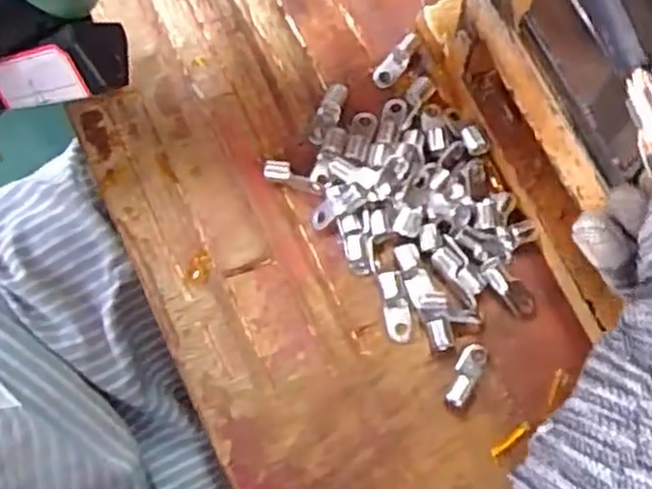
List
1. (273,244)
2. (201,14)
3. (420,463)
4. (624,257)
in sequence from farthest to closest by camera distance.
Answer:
(201,14) > (273,244) > (420,463) > (624,257)

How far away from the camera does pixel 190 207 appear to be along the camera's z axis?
1.220 feet

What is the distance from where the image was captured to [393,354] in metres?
0.347

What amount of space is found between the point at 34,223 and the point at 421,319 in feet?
0.879

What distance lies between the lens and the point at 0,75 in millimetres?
332

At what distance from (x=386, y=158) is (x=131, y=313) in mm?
206

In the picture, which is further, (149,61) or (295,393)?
(149,61)

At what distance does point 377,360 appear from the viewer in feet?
1.136

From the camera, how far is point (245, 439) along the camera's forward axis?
335 mm

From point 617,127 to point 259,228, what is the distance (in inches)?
6.86

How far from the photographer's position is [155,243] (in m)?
0.365

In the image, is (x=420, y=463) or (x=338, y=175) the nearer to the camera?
(x=420, y=463)

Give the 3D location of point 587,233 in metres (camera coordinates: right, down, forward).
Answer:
(0.082, -0.003, 0.233)

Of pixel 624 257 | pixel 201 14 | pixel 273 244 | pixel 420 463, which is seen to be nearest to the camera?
pixel 624 257

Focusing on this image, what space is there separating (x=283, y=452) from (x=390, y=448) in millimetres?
48

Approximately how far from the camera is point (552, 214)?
1.161ft

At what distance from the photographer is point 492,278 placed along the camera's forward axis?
0.349 metres

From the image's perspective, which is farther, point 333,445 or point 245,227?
point 245,227

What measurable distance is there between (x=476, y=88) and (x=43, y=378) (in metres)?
0.303

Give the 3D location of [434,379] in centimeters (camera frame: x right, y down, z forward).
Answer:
(5.0, 6.2, 34.3)

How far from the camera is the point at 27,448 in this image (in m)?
0.411

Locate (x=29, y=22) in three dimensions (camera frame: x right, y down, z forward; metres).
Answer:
(-0.126, -0.094, 0.316)

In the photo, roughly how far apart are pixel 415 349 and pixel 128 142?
0.180m
